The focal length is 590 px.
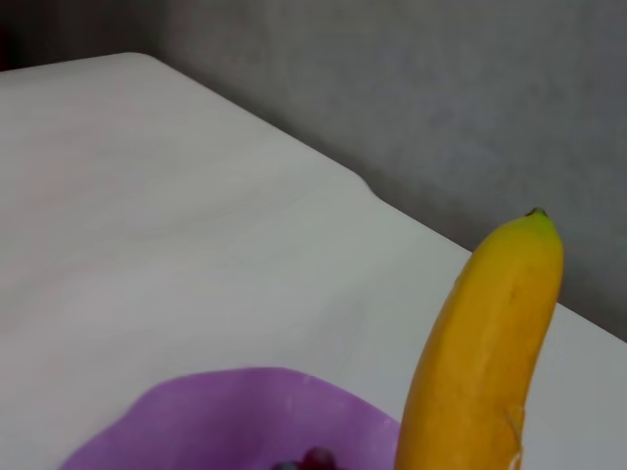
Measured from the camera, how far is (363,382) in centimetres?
45.9

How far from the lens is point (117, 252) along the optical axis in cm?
51.8

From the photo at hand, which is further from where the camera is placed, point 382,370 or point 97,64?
point 97,64

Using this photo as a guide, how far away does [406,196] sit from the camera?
2.367ft

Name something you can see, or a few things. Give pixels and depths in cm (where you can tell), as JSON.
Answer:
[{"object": "banana", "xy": [485, 353]}, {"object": "white worktop", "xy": [146, 196], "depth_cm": 59.6}]

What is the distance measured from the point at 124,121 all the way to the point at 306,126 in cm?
23.0

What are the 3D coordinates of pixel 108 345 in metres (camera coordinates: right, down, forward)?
(-0.154, 0.079, 0.433)

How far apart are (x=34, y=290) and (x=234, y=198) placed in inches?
8.99

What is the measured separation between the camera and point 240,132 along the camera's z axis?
759 millimetres

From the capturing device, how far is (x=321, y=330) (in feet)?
1.627

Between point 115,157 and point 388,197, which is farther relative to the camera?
point 388,197

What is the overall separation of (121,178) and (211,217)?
10.5 cm

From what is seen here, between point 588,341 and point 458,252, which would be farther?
point 458,252

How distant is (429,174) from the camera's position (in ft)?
2.267

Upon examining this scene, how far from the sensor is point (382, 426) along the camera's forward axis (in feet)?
1.155

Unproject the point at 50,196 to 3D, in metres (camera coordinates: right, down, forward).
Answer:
(-0.253, -0.038, 0.561)

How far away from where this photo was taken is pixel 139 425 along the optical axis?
33.0 centimetres

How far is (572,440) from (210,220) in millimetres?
371
